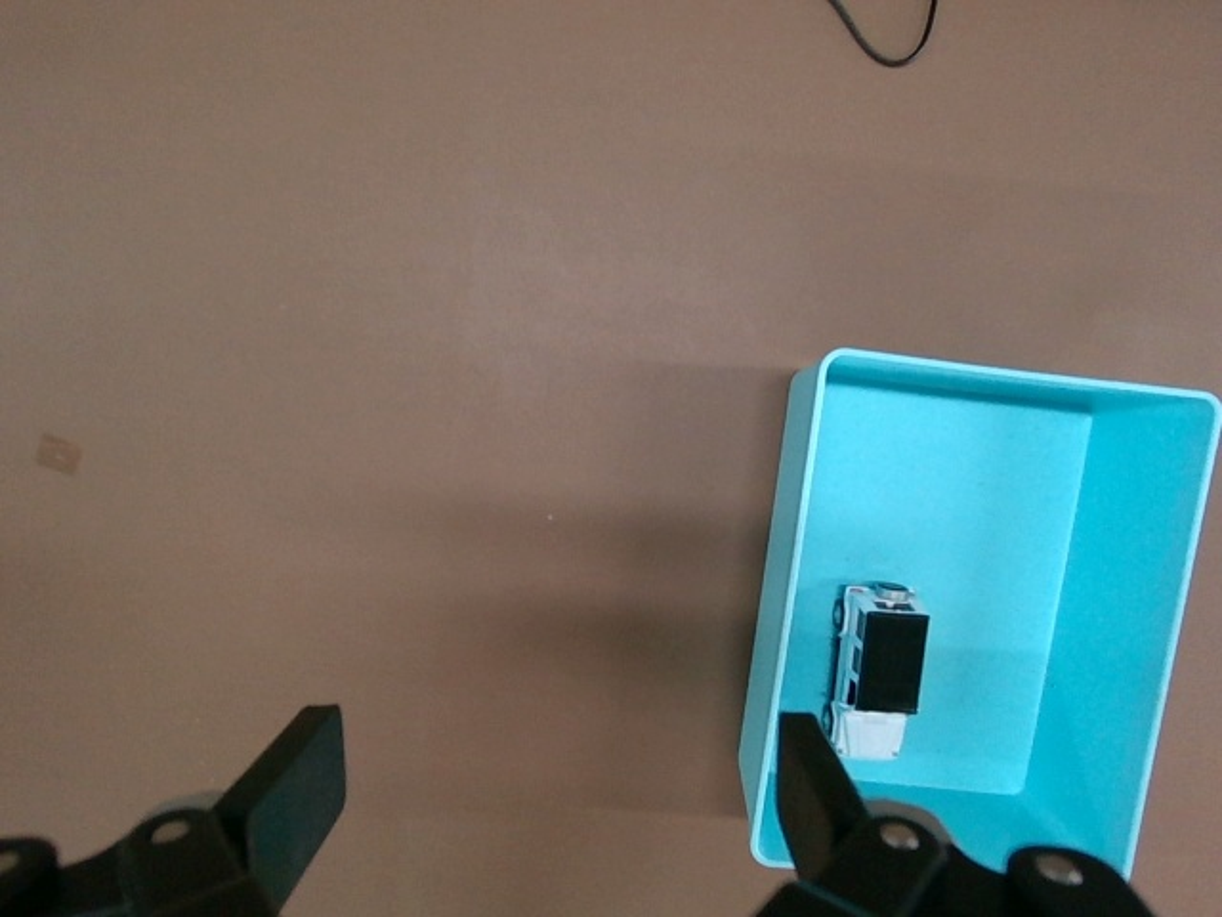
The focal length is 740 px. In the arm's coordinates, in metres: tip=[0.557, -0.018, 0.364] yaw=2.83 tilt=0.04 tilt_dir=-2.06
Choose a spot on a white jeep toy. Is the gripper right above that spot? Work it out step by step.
White jeep toy: pixel (877, 673)
Where the gripper would land: (592, 507)
Gap right in the picture: about 0.191 m
Gap up in the picture: about -0.109 m
Picture right, in the arm's axes = (cos(yaw), sin(yaw)) = (cos(2.83), sin(2.83)) = (-0.952, 0.307)
Picture up, in the arm's axes = (-sin(yaw), cos(yaw)) = (-0.307, -0.952)
Move = gap right * picture right + gap up * picture up = 0.191 * (-0.952, 0.307) + (-0.109) * (-0.307, -0.952) = (-0.148, 0.162) m
New position = tip + move = (0.557, -0.018) + (-0.148, 0.162) = (0.409, 0.144) m
Length of the move = sqrt((-0.148)^2 + 0.162^2) = 0.219 m
Lined up (within 0.02 m)? 0.219 >= 0.02, so no
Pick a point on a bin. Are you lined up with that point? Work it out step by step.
Bin: pixel (785, 574)
Where the gripper would land: (592, 507)
Gap right in the picture: about 0.120 m
Gap up in the picture: about -0.033 m
Picture right, in the arm's axes = (cos(yaw), sin(yaw)) = (cos(2.83), sin(2.83)) = (-0.952, 0.307)
Picture up, in the arm's axes = (-sin(yaw), cos(yaw)) = (-0.307, -0.952)
Move = gap right * picture right + gap up * picture up = 0.120 * (-0.952, 0.307) + (-0.033) * (-0.307, -0.952) = (-0.104, 0.068) m
New position = tip + move = (0.557, -0.018) + (-0.104, 0.068) = (0.453, 0.050) m
Length of the move = sqrt((-0.104)^2 + 0.068^2) = 0.124 m
Lined up (within 0.02 m)? 0.124 >= 0.02, so no
